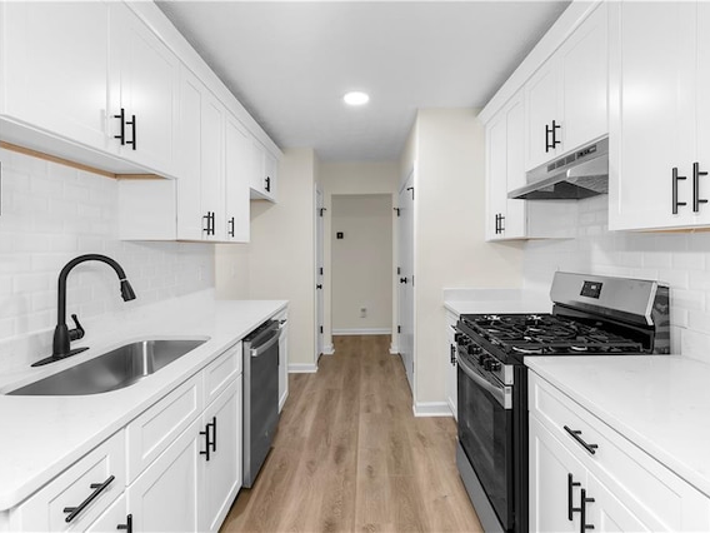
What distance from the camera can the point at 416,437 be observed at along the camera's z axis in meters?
3.00

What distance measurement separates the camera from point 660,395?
1161 mm

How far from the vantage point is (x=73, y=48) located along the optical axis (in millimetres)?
1377

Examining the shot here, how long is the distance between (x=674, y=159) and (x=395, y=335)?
4.39 m

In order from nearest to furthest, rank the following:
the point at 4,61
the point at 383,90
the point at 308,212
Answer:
the point at 4,61 → the point at 383,90 → the point at 308,212

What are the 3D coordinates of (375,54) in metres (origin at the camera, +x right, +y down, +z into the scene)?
(0.12, -1.25, 2.44)

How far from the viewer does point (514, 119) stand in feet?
8.76

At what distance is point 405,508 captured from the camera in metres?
2.16

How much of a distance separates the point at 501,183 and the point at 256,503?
2543 millimetres

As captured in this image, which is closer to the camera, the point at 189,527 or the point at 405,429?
the point at 189,527

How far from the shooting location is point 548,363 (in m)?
1.52

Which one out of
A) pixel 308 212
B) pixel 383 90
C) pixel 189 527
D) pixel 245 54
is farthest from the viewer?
pixel 308 212

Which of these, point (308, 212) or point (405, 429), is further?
point (308, 212)

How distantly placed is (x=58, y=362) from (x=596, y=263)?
2.59 m

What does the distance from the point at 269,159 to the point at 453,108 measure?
5.98 ft

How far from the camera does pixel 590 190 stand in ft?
7.14

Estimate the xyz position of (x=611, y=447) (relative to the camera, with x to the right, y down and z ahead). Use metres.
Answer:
(0.67, 0.47, 1.06)

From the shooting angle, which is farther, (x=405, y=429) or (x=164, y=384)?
(x=405, y=429)

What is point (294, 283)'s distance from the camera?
14.9 ft

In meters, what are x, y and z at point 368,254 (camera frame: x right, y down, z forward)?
(0.22, -0.19, 6.72)

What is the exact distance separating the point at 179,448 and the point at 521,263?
2.81m

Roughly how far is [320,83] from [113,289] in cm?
186

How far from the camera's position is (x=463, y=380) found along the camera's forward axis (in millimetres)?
2319
